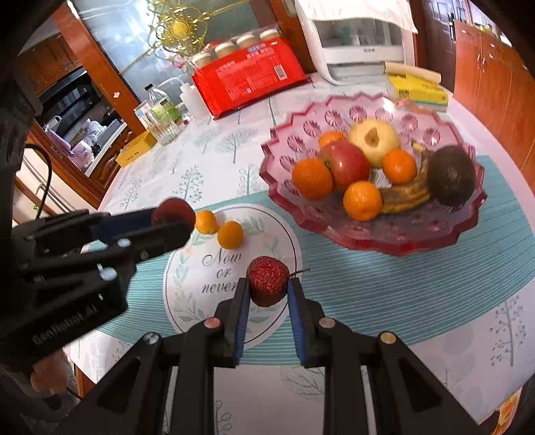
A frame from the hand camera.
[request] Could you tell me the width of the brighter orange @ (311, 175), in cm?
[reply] 3.5
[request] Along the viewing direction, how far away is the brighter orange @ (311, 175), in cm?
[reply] 18.7
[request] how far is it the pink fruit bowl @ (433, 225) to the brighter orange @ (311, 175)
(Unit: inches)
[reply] 5.2
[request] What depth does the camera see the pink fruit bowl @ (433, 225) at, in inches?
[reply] 5.8
